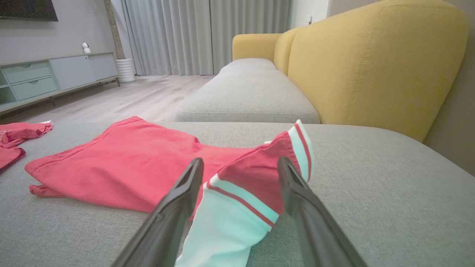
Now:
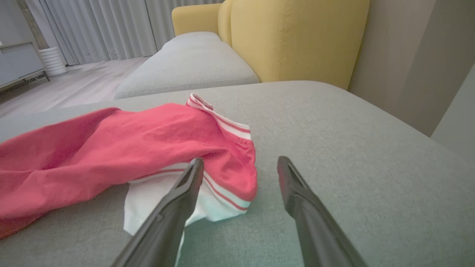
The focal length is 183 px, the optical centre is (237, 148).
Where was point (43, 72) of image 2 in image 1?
[116, 78]
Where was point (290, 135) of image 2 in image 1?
[383, 210]
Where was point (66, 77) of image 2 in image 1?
[133, 85]
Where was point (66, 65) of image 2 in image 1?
[135, 74]
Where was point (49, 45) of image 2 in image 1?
[125, 56]
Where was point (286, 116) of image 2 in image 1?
[372, 180]
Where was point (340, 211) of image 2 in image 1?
out of view
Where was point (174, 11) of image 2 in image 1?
[236, 38]
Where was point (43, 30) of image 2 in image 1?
[123, 43]
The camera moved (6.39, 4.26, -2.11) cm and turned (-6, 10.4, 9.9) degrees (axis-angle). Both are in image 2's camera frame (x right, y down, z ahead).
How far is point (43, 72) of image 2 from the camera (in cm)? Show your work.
Match in image 1: (116, 78)
Lens distortion: too large to triangulate
Depth by eye ≈ 235.7 cm
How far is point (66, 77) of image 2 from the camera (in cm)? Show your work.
Match in image 1: (133, 85)
Lens distortion: too large to triangulate
Depth by eye ≈ 245.5 cm
